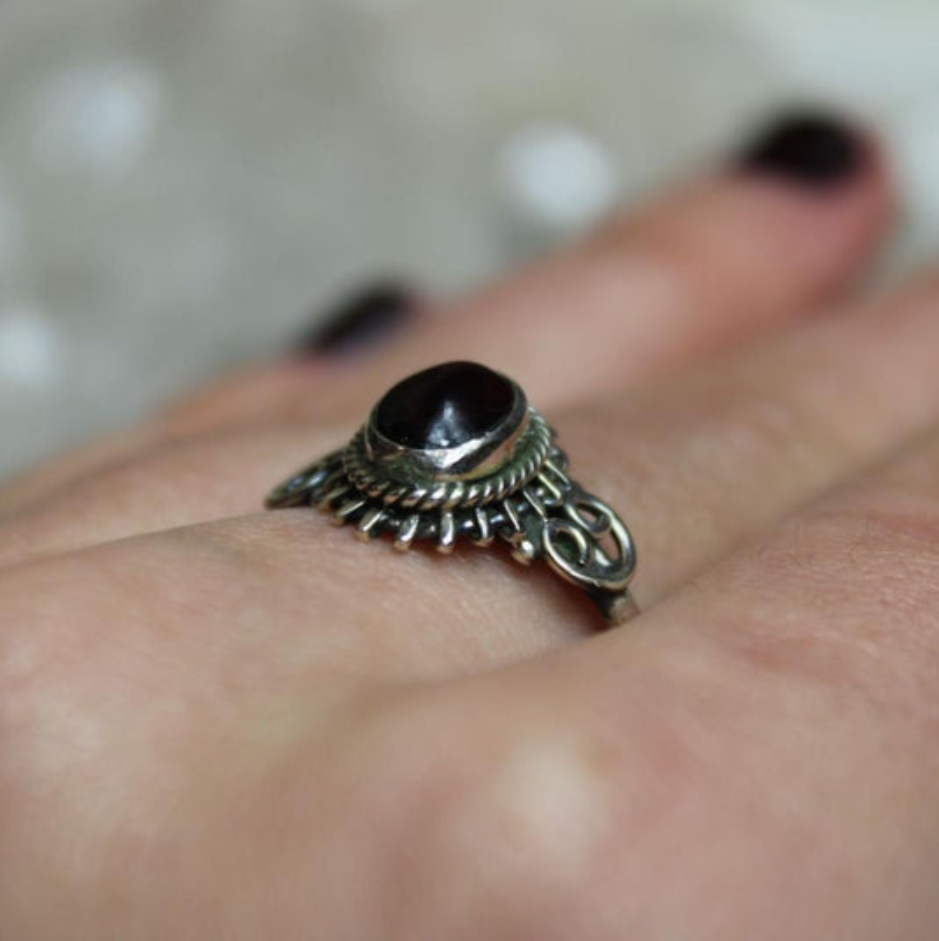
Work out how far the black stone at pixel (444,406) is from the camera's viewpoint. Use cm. 11.4
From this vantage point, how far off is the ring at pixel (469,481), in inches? 4.5
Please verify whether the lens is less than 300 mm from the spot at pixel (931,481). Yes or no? yes
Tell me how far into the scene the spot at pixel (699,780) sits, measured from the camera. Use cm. 10.1
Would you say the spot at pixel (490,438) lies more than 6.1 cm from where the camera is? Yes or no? yes
